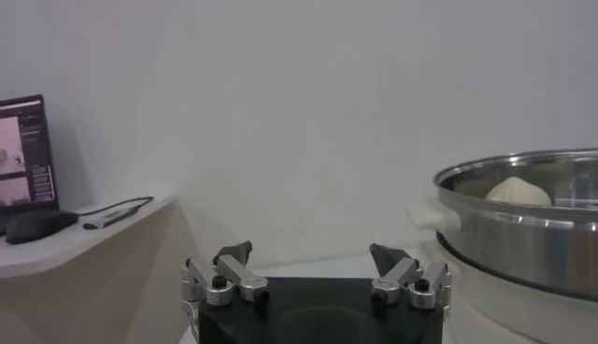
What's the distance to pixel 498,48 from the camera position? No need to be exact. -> 63 centimeters
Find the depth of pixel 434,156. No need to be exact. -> 67 centimeters
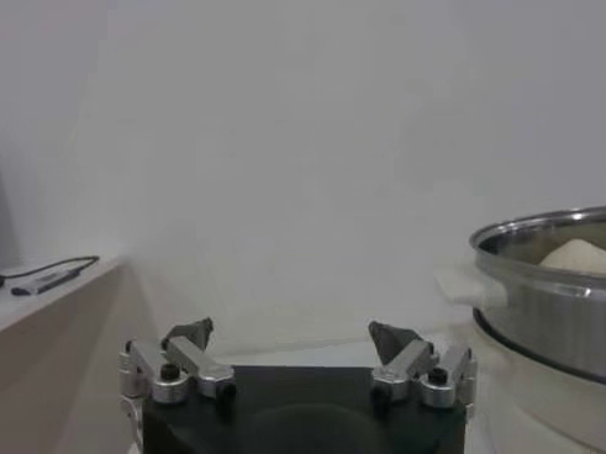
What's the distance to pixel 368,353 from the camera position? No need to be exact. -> 66 centimeters
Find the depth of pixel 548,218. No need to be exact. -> 47 centimeters
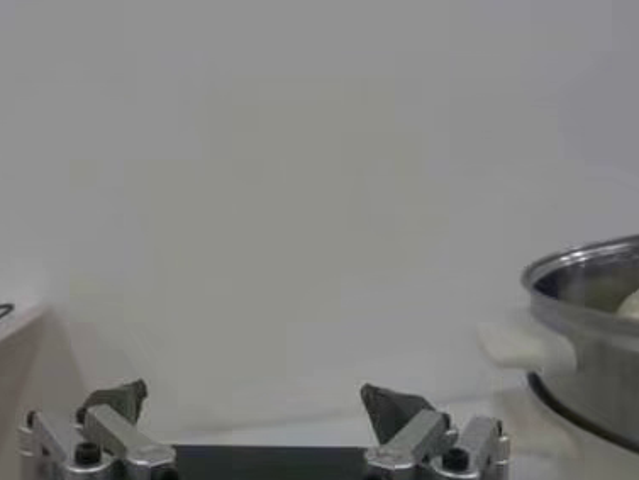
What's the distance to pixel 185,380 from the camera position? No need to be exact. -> 71 centimeters
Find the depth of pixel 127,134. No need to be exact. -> 68 centimeters
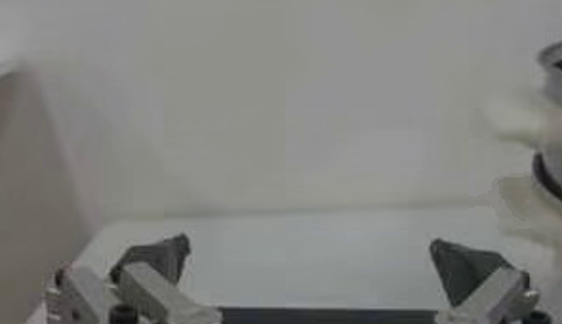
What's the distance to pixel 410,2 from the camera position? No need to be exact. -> 67 centimeters
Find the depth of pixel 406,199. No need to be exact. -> 73 centimeters
